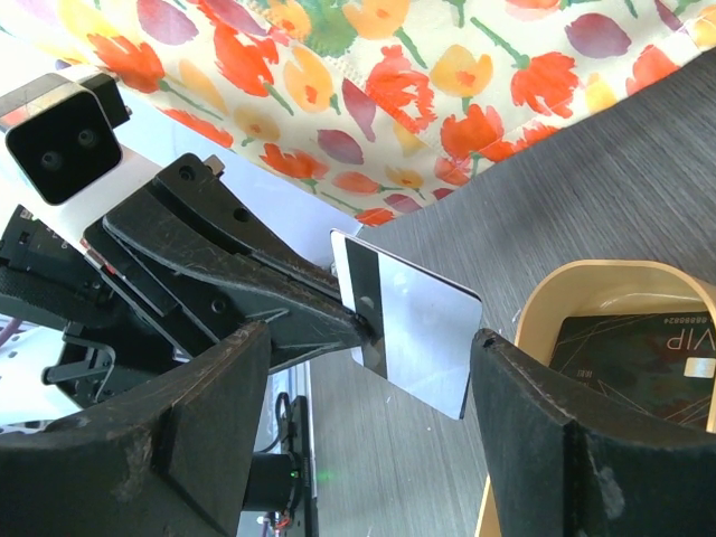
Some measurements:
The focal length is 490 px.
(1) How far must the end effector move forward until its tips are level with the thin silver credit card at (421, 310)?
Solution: Approx. 0.9 cm.
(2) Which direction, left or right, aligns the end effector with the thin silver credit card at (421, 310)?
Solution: Right, as far as I can tell.
